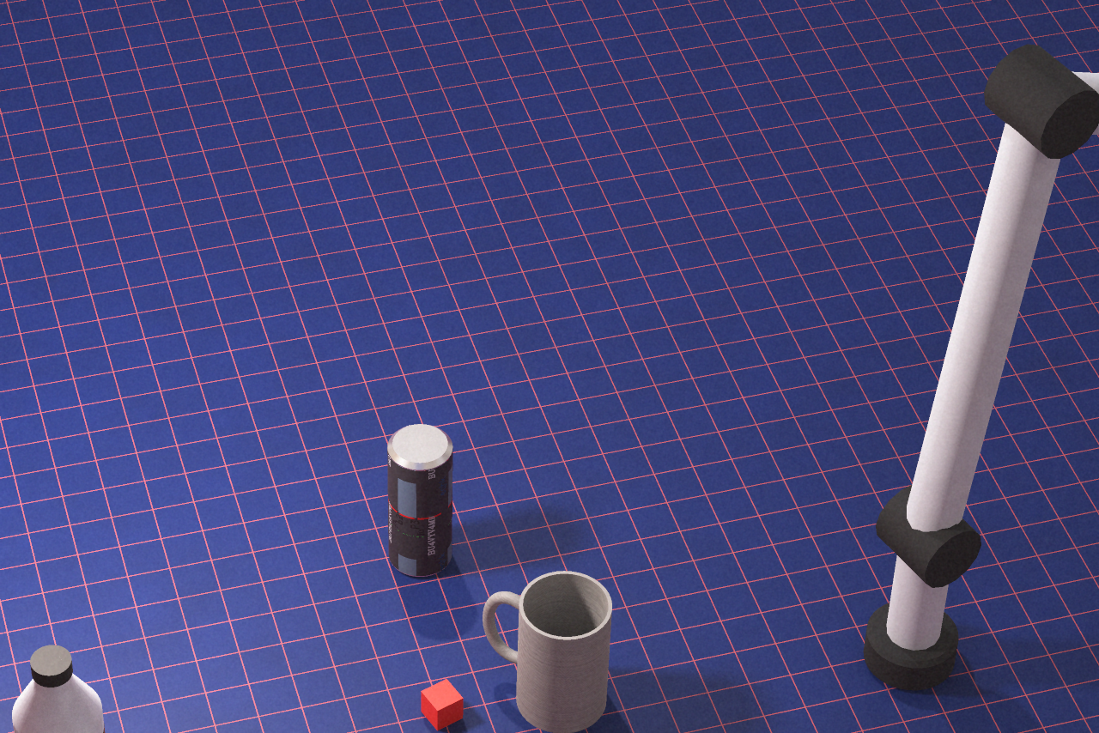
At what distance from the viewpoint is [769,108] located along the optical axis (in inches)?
121.11

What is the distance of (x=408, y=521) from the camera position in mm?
2554

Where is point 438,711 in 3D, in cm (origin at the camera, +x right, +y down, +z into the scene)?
(-8.8, 27.3, 246.5)

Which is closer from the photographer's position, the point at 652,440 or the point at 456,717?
the point at 456,717

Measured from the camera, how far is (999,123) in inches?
120.85

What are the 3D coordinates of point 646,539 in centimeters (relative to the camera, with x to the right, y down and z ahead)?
(8.3, 14.7, 264.1)

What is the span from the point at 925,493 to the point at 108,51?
1.101 m

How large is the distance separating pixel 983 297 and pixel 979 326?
0.087 feet

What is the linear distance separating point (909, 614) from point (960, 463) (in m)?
0.168

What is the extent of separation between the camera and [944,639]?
252.0 cm

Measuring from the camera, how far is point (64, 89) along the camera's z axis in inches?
120.75

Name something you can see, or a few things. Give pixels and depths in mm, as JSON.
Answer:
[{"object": "block", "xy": [441, 705], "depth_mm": 2468}]

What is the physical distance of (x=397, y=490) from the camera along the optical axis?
2537 millimetres

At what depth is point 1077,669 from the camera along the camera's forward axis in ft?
8.356

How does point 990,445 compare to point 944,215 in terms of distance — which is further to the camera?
point 944,215

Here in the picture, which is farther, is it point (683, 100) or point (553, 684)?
point (683, 100)

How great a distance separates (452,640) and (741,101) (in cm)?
77.0

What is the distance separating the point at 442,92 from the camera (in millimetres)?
3081
